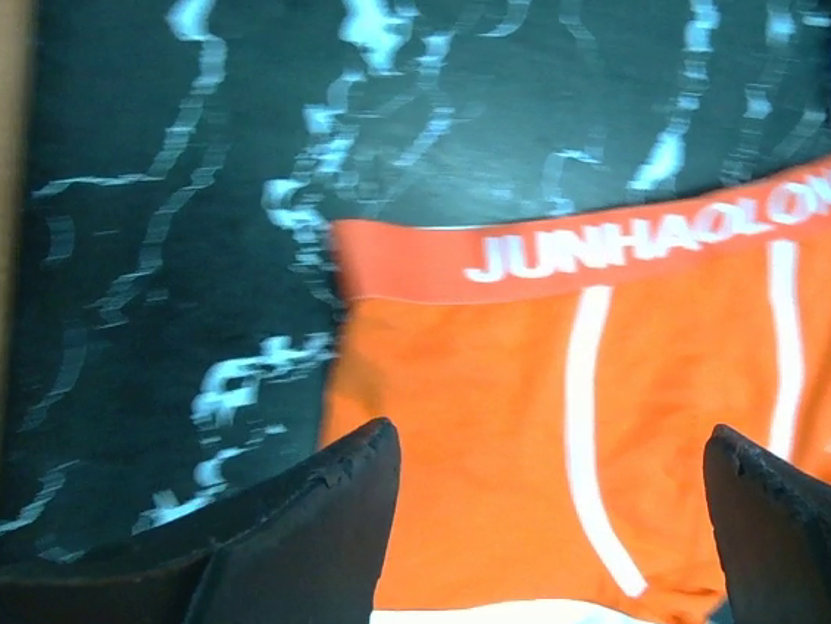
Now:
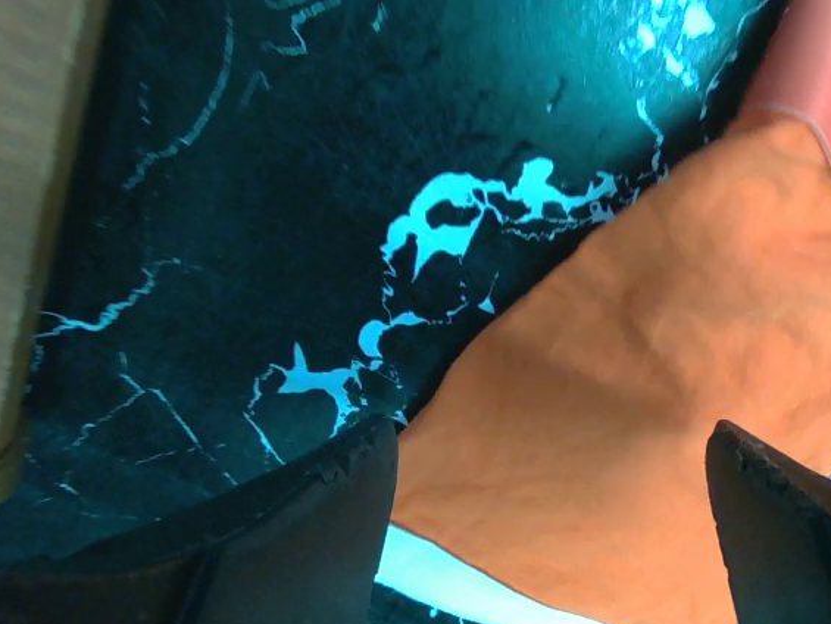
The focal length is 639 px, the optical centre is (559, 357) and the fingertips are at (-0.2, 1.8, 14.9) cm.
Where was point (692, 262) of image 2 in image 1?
[381, 384]
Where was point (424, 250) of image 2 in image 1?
[226, 408]
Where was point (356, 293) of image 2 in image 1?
[191, 448]
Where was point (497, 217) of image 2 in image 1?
[260, 376]
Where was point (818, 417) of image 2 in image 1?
[529, 411]
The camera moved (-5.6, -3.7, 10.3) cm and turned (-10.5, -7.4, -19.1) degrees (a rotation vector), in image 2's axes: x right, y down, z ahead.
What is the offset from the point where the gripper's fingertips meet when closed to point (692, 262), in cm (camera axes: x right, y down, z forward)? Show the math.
In image 1: (381, 384)
Lens distortion: small
Without the rotation = (381, 384) rotated by (10.5, 7.4, 19.1) degrees = (484, 223)
Shift in x = 484 - 692 = -208 px
Pixels from centre = 484 - 559 = -75 px
Depth = (focal length * move right - pixels from centre * move ahead) / shift = (639 * (-5.6) - (-75) * 10.3) / (-208) = (-3578.4 - (-772.5)) / (-208) = -2805.9 / (-208) = 13.5 cm
Right of the camera = (x - centre x) * depth / focal length = (692 - 559) * 13.5 / 639 = 2.8 cm
Down from the camera = (y - centre y) * depth / focal length = (262 - 357) * 13.5 / 639 = -2.0 cm
From the fingertips = (right, down, depth) - fingertips = (2.8, -2.0, 13.5) - (-0.2, 1.8, 14.9) = (3.0, -3.8, -1.4) cm
Is that point where the fingertips would close? no
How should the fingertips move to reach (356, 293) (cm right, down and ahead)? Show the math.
In image 1: (191, 448)
Lens distortion: small
Without the rotation = (191, 448) rotated by (10.5, 7.4, 19.1) degrees = (300, 225)
Shift in y = 225 - 293 = -68 px
Pixels from centre = 225 - 357 = -132 px
Depth = (focal length * move down - pixels from centre * move ahead) / shift = (639 * (-3.7) - (-132) * 10.3) / (-68) = (-2364.3 - (-1359.6)) / (-68) = -1004.7 / (-68) = 14.8 cm
Right of the camera = (x - centre x) * depth / focal length = (356 - 559) * 14.8 / 639 = -4.7 cm
Down from the camera = (y - centre y) * depth / focal length = (293 - 357) * 14.8 / 639 = -1.5 cm
From the fingertips = (right, down, depth) - fingertips = (-4.7, -1.5, 14.8) - (-0.2, 1.8, 14.9) = (-4.5, -3.3, -0.1) cm
Is that point where the fingertips would close? no
